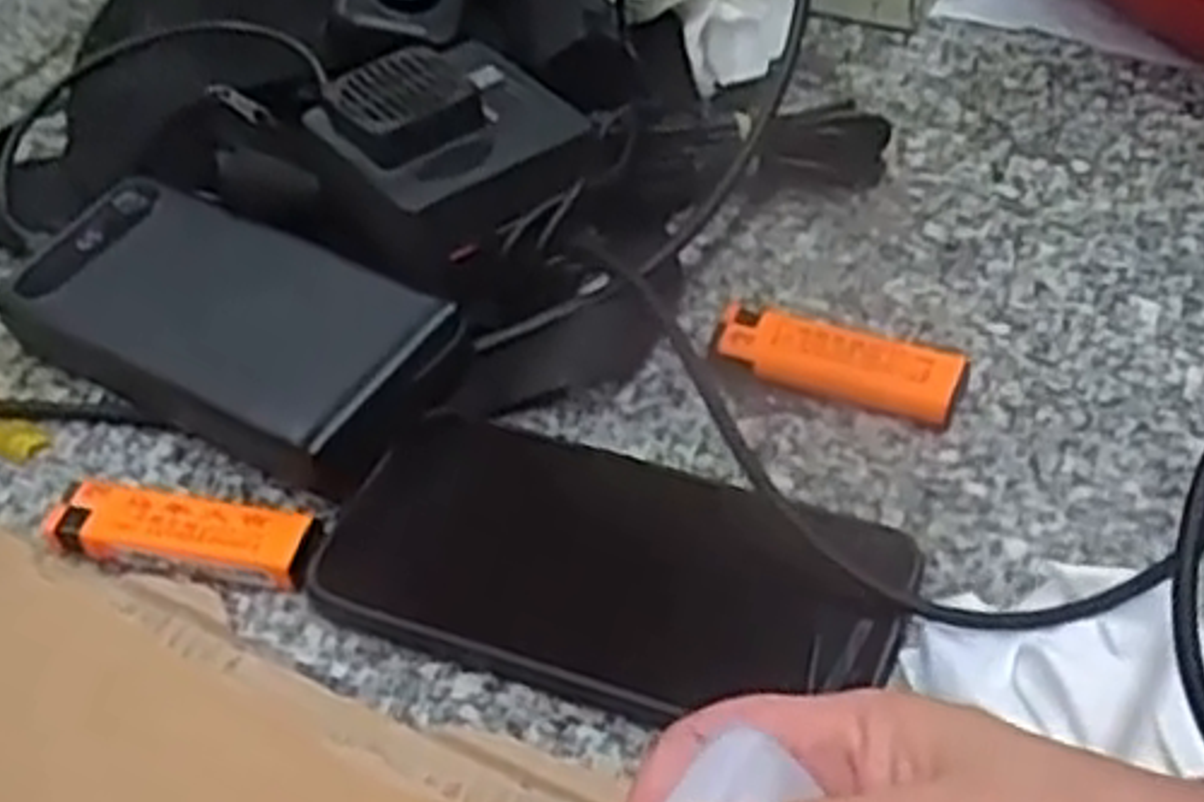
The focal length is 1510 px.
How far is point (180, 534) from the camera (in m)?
0.446
